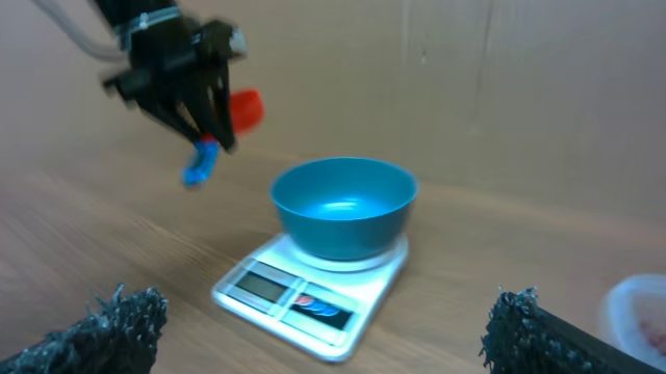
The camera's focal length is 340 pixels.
- Based on this photo, what's the distance between the spot at (162, 319) and the spot at (260, 263)? [m] Round it. Format: JSON
- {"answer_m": 0.30}
- Based on this photo, what's the distance between the spot at (466, 238) and the spot at (98, 300)? [m] Round it. Format: JSON
- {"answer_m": 0.46}
- Based on this photo, what's the distance between the spot at (172, 216) and the spot at (507, 149)? [m] Round it. Format: JSON
- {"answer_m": 0.57}
- Estimate the camera's range to the spot at (98, 300). [m] Round it. Format: JSON
- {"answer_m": 0.38}
- In this picture, how far from the camera is the spot at (210, 352)? [m] Round it. Format: JSON
- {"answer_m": 0.31}
- Could you estimate how far the spot at (162, 319) is from the camera? [m] Round it. Format: JSON
- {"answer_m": 0.09}
- Estimate the depth separation of the spot at (172, 216) relative to the spot at (466, 238). [m] Round it. Format: JSON
- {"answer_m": 0.09}
- whats closer to the camera the spot at (260, 263) or the spot at (507, 149)
Format: JSON
- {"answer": "spot at (260, 263)"}
